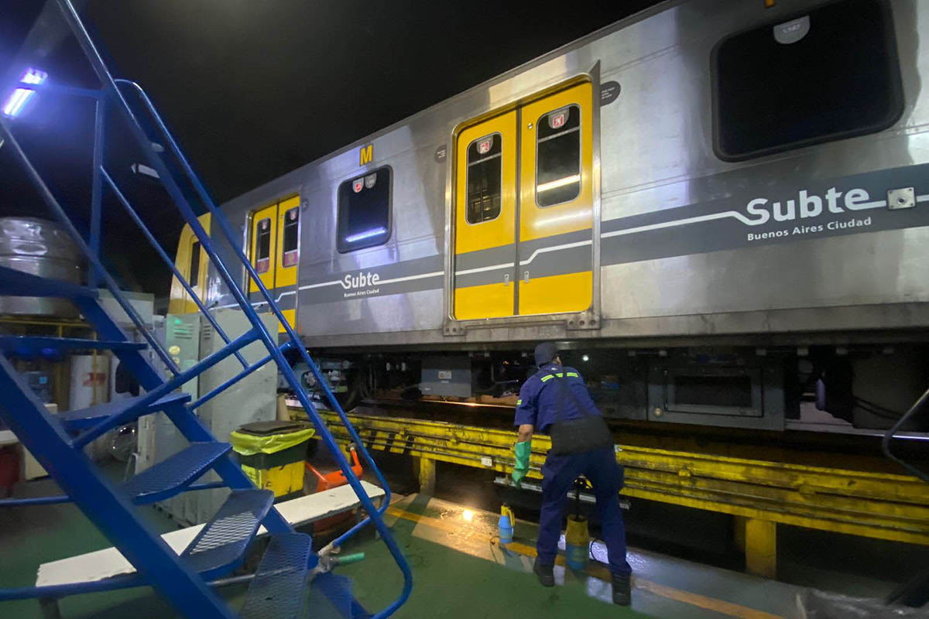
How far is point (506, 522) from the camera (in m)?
3.213
